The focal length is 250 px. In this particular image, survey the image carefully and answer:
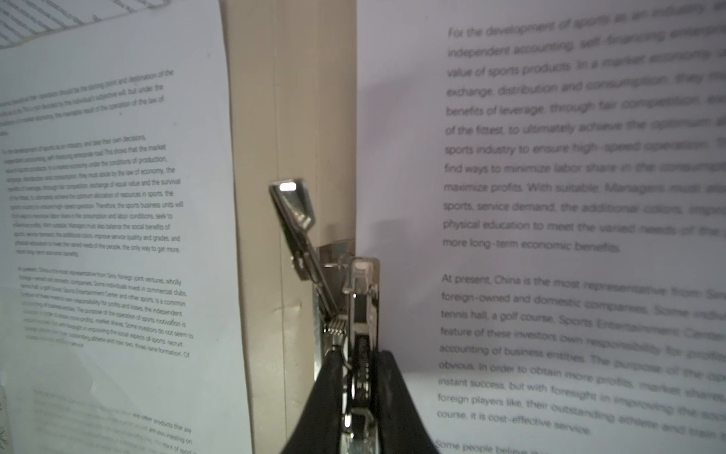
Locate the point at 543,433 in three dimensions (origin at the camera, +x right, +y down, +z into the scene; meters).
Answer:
(0.072, 0.078, 0.100)

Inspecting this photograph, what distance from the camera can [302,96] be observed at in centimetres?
11.4

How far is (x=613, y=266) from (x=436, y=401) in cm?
8.2

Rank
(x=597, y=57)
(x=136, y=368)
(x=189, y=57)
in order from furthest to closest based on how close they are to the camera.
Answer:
1. (x=136, y=368)
2. (x=189, y=57)
3. (x=597, y=57)

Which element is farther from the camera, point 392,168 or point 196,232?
point 196,232

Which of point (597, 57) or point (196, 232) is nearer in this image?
point (597, 57)

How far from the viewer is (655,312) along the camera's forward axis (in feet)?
0.289

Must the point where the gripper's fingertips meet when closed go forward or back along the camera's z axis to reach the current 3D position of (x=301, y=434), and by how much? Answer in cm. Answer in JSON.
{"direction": "back", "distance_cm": 3.5}

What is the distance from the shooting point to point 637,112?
85 millimetres

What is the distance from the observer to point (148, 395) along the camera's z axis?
0.487ft

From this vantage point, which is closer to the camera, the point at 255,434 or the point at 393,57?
the point at 393,57

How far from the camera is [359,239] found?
110mm

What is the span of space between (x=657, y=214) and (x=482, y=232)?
2.18 inches

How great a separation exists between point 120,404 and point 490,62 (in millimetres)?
260

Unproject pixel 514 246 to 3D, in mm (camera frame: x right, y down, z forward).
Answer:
(58, 9, 97)

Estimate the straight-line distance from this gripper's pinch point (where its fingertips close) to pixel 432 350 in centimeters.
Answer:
3.3

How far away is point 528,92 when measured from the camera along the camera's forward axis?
0.303 ft

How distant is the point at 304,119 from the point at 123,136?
110mm

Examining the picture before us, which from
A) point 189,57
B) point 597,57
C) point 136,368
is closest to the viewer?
point 597,57

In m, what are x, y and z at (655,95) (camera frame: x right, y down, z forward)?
(0.097, -0.039, 0.084)

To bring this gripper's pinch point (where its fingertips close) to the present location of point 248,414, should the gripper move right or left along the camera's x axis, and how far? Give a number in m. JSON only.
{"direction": "left", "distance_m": 0.057}

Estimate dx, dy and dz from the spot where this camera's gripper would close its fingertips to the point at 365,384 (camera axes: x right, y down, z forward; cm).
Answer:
(0.3, 0.2, -0.7)

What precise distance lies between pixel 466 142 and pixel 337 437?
0.099 meters

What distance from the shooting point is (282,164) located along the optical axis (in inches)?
4.67

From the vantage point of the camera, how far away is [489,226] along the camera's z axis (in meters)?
0.098

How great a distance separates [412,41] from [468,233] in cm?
7.4

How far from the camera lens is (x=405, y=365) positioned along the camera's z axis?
4.29 inches
